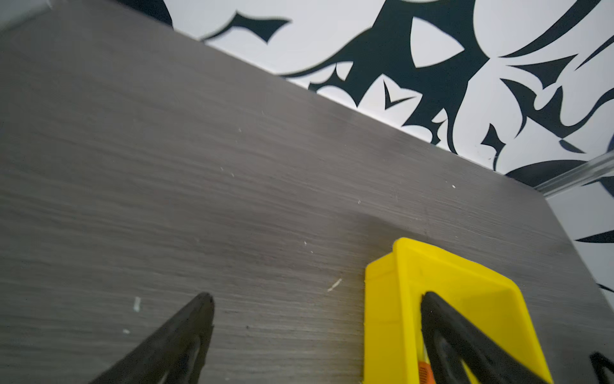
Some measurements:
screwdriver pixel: Not in frame
grey table position in the image: 166,199
bin (x, y): 389,299
the surface at 301,110 distance from lens: 40 cm
the surface at 320,269 → the surface at 61,98 length: 34 cm
